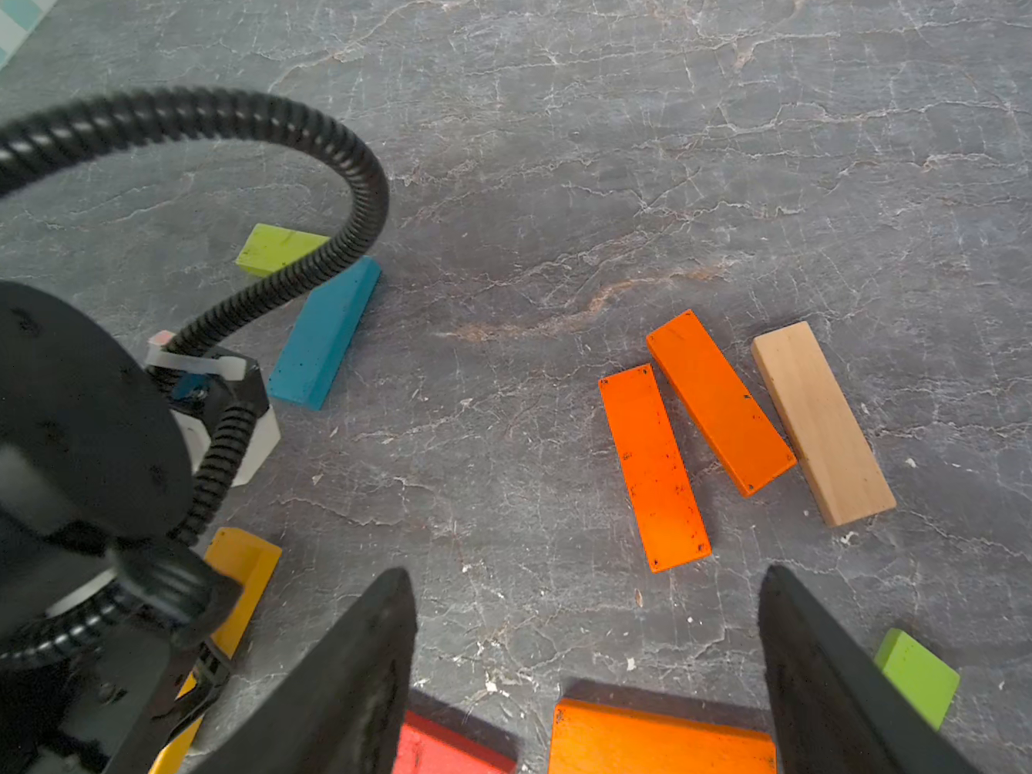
gripper aperture needed for the tan block @ (x=820, y=423)? [m] Number only.
0.032

As seen in the photo, which lies farther from the camera: the orange block @ (x=660, y=747) or the tan block @ (x=820, y=423)?
tan block

